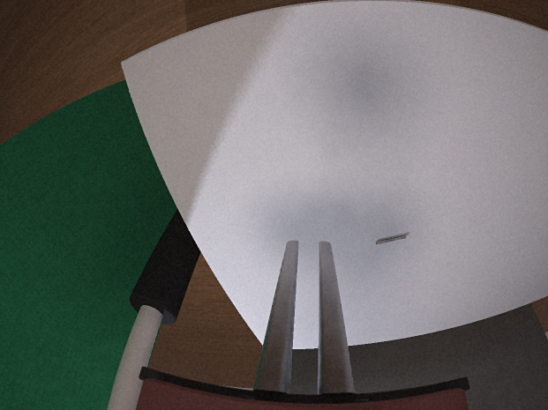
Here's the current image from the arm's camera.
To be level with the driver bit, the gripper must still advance 0.09 m.
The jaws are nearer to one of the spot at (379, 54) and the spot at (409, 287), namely the spot at (379, 54).
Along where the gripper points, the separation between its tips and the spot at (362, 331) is 0.08 m.
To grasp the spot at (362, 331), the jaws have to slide right.
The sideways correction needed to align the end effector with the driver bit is 0.09 m right.
